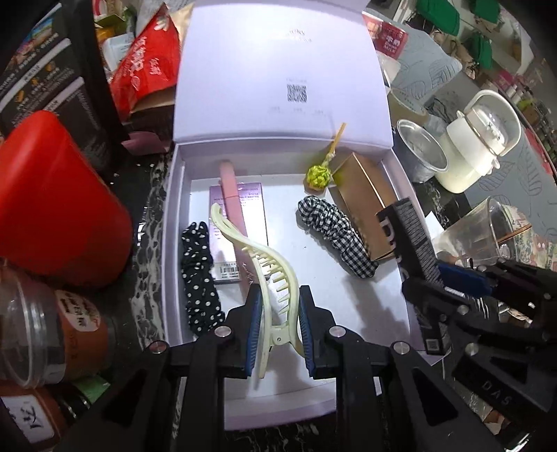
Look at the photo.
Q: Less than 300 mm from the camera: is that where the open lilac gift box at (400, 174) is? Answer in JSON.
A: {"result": true}
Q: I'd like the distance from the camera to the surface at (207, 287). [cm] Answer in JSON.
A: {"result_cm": 14.8}
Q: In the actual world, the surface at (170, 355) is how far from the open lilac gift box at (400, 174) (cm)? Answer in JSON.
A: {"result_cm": 23.7}
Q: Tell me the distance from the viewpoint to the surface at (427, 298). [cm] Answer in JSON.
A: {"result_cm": 10.1}
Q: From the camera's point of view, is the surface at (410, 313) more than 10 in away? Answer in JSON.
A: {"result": false}
